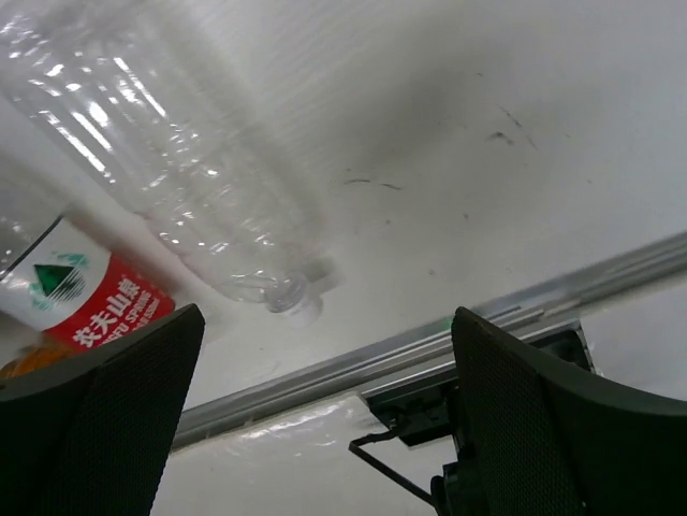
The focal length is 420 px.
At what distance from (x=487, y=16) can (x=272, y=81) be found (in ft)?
0.36

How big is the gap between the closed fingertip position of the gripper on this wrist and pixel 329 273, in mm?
158

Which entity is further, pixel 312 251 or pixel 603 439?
pixel 312 251

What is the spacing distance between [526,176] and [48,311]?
0.970ft

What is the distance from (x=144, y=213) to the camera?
0.887ft

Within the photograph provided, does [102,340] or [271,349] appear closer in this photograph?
[102,340]

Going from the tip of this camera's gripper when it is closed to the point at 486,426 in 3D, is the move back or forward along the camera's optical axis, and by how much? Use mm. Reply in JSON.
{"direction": "back", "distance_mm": 37}

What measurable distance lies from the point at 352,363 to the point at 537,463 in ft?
0.99

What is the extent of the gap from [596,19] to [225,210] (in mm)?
226

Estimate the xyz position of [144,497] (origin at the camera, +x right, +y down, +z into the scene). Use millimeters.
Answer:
(-52, 61, 108)

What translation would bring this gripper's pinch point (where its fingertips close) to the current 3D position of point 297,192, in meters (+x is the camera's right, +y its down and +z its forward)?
(-0.022, -0.061, 0.113)

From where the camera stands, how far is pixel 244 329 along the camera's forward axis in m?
0.35

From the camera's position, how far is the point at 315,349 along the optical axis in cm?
36.4

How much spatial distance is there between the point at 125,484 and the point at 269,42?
19.5 cm

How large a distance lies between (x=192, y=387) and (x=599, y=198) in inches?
14.59

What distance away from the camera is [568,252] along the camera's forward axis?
0.30 metres

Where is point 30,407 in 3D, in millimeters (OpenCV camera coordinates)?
(-52, 24, 69)

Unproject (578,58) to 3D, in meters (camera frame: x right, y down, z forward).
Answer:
(0.121, -0.106, 0.214)

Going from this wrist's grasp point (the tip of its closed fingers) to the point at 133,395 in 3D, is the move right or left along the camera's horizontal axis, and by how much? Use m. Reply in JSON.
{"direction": "left", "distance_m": 0.045}

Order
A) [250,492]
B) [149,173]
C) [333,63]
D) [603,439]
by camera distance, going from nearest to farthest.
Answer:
[603,439] < [333,63] < [149,173] < [250,492]

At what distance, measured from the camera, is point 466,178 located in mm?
259

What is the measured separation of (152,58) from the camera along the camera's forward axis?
8.29 inches

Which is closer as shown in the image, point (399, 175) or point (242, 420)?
point (399, 175)

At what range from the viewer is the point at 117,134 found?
0.774 feet

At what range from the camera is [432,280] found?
1.027 ft

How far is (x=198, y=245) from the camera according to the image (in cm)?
28.8

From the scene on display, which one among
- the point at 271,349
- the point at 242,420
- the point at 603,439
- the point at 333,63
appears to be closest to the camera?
the point at 603,439
